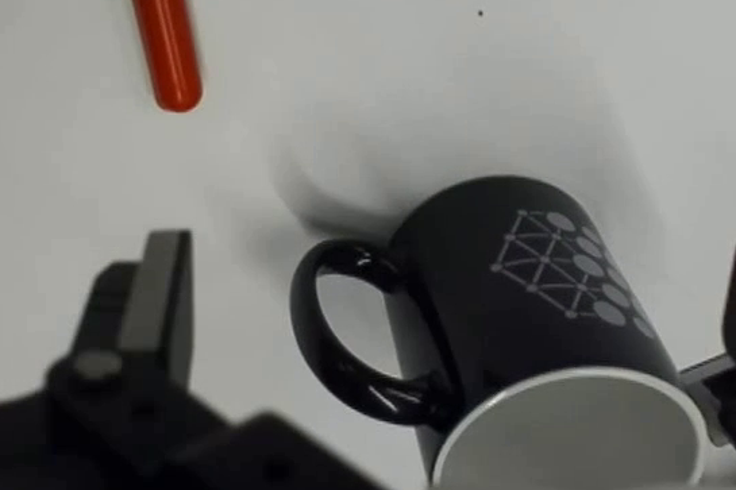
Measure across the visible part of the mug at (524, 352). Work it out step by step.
Physical size: about 8.4 cm
Edge pixels: (393, 423), (632, 294)
Size in pixels = sqrt((632 - 393)^2 + (423 - 294)^2) = 272 px
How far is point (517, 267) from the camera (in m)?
0.31
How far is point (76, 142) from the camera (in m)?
0.34
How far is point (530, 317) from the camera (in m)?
0.29
